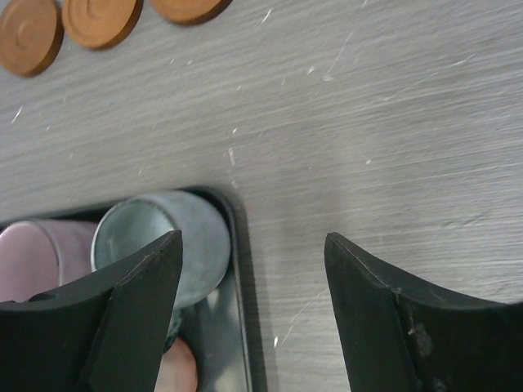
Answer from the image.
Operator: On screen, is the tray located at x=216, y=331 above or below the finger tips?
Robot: below
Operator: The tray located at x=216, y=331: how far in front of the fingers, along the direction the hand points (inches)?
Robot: 0.6
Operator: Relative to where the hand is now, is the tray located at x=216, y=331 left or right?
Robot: left
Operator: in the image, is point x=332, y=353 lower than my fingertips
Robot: yes
